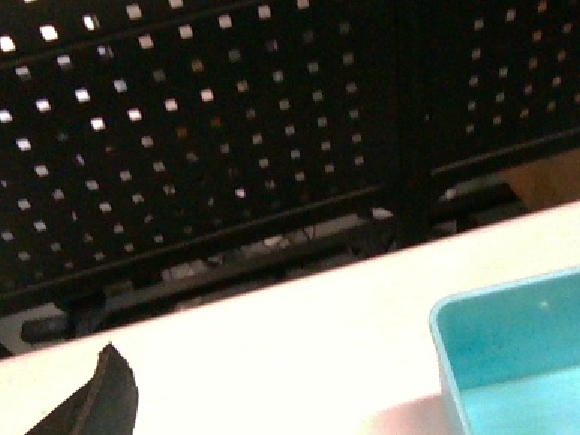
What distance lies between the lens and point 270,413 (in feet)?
1.295

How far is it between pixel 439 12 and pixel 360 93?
0.116 m

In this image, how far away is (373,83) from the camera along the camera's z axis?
660 millimetres

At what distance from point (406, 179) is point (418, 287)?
0.329 metres

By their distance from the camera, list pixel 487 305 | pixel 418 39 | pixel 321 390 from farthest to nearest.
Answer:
pixel 418 39 → pixel 321 390 → pixel 487 305

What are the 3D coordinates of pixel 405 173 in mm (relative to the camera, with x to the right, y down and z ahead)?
(144, -55, 753)

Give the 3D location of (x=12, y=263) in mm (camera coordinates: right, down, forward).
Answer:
(-315, 53, 719)

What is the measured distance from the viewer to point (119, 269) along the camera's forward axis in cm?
76.4

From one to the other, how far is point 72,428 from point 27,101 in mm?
560

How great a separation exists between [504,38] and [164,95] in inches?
14.40

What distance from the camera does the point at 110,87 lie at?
59.0cm

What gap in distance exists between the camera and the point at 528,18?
25.35 inches

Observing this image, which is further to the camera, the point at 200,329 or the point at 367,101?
the point at 367,101

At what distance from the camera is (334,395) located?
1.293ft

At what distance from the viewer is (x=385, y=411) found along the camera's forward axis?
0.378 meters

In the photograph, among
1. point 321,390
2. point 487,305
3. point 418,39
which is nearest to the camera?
point 487,305

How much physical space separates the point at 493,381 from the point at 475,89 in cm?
42.5

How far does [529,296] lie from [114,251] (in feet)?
1.840

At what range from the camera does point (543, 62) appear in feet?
2.276

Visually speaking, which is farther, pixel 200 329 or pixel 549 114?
pixel 549 114

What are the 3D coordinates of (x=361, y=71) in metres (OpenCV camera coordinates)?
(0.076, -0.153, 0.644)

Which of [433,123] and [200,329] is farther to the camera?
[433,123]

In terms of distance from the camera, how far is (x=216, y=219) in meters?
0.746
